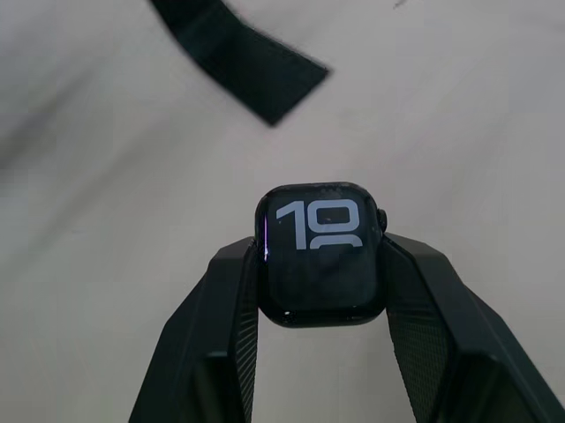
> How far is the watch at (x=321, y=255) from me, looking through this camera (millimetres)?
Roughly 91 millimetres.
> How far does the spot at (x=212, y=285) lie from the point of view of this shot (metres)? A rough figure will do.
Roughly 0.07 metres.
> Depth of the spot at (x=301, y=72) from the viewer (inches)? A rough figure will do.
Roughly 9 inches.
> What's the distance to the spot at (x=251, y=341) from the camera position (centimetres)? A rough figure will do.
Roughly 8 centimetres.
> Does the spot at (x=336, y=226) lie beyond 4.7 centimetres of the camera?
Yes.
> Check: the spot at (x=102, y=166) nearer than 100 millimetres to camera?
No.
